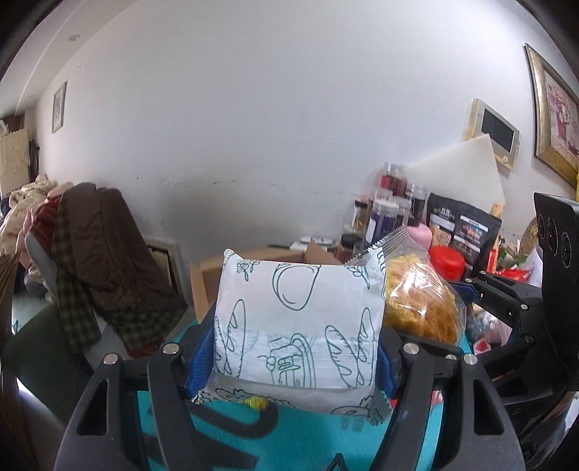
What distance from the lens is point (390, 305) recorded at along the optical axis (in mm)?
112

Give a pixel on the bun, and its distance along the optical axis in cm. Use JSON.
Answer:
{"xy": [420, 304], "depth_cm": 11.2}

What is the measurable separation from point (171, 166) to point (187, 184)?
4.14 inches

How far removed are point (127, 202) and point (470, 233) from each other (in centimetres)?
131.5

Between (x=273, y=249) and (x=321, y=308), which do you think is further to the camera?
(x=273, y=249)

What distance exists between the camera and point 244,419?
23.9 cm

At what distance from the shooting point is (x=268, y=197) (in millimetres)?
696

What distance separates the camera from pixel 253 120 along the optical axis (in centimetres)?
59.8

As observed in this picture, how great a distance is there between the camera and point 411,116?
480 millimetres

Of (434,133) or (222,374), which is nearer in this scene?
(222,374)

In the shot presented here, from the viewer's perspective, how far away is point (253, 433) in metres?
0.22

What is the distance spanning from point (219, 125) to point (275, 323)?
72.3 cm

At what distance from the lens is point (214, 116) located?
613 millimetres

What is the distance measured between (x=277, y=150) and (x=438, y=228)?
0.51 metres

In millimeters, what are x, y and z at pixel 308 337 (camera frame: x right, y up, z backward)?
(7, -34, -77)

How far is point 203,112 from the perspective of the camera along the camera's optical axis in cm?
61.4

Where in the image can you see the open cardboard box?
(262, 255)

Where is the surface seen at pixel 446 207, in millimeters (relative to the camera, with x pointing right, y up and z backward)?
(420, 99, -478)

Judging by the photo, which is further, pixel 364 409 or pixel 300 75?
pixel 300 75
